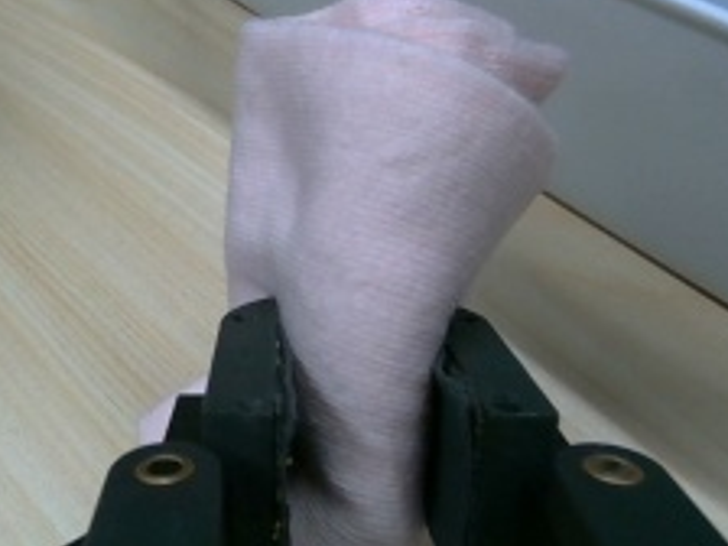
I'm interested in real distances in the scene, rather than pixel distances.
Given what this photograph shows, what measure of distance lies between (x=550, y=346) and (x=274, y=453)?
0.125m

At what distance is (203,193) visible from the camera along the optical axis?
21.8 cm

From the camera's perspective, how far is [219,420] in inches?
2.79

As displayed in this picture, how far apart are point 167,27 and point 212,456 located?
0.227 metres

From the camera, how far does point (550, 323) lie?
0.611 feet

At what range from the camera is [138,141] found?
232 millimetres

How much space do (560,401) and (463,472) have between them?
4.15 inches

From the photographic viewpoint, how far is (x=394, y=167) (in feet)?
0.265

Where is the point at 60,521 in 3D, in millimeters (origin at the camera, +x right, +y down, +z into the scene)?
(-77, 63, 168)

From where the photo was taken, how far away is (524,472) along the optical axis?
74mm

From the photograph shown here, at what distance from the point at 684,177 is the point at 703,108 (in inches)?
0.83

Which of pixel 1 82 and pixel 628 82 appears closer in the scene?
pixel 628 82

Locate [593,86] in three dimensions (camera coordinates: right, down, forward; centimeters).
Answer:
(4.8, -4.0, 16.0)

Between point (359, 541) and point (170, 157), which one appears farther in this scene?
point (170, 157)

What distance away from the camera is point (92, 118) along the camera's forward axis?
0.239m

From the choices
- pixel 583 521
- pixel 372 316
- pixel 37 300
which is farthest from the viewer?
pixel 37 300

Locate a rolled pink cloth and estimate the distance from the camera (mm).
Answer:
(381, 219), 82 mm

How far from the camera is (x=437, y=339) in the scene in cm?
8.8
